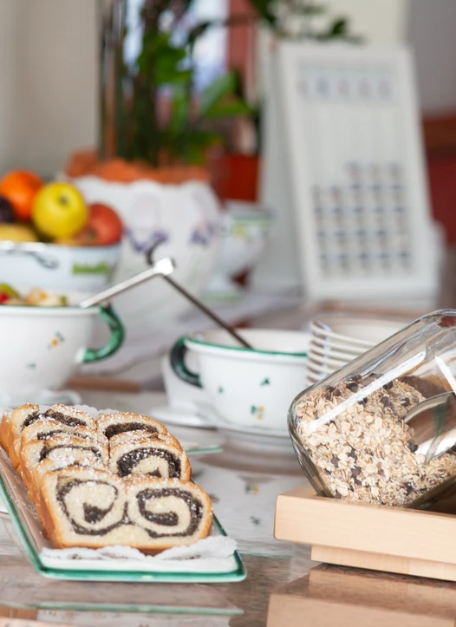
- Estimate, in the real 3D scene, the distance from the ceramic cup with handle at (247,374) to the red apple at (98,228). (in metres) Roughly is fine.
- 0.6 metres
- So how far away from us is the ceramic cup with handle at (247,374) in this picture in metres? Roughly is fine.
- 1.4 metres
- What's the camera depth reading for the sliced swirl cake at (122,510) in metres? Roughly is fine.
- 1.1 metres
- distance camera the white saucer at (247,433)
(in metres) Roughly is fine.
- 1.5 metres
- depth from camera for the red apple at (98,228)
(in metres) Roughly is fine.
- 1.9 metres
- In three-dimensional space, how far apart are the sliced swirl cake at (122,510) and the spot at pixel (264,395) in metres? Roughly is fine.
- 0.4 metres
